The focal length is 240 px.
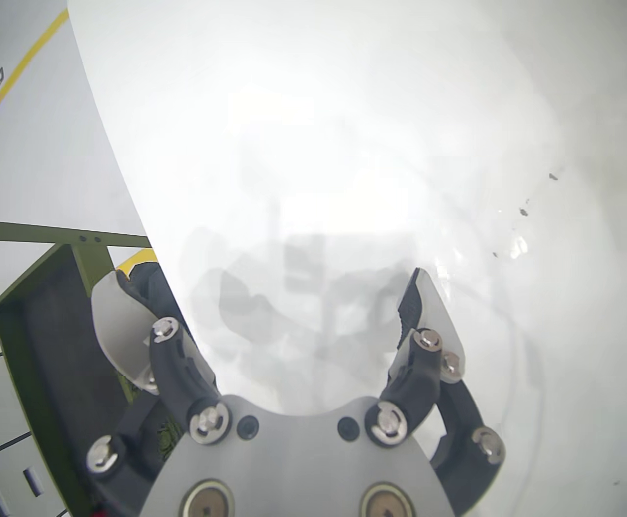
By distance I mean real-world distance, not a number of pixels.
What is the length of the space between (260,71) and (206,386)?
0.167 metres

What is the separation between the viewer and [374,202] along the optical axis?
0.430 ft

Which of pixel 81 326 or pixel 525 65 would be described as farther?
pixel 81 326

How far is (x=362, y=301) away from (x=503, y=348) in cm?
7.9

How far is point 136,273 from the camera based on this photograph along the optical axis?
61.5 centimetres

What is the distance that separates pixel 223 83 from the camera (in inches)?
5.52

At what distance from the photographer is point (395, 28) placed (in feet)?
0.413

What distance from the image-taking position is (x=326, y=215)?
13.5 cm

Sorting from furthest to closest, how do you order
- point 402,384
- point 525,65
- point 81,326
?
1. point 81,326
2. point 525,65
3. point 402,384

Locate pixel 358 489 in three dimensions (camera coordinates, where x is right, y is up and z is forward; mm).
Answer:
(10, -48, 46)

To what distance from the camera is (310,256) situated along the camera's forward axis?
0.137 metres

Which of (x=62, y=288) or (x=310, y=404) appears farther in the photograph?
(x=62, y=288)

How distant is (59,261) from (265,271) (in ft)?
1.392

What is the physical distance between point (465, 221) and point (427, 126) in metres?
0.054

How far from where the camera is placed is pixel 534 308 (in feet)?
0.400

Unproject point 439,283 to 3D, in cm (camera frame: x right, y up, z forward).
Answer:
(6.8, -1.3, 12.8)

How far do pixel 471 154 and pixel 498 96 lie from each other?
0.034 metres

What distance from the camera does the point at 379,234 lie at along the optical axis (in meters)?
0.131

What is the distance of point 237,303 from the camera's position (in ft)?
0.471

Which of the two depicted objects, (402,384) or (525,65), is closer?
(402,384)

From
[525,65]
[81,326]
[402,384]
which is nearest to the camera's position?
[402,384]

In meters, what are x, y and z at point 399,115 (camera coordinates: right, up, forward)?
(0.046, 0.077, 0.128)

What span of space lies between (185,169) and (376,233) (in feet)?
0.414
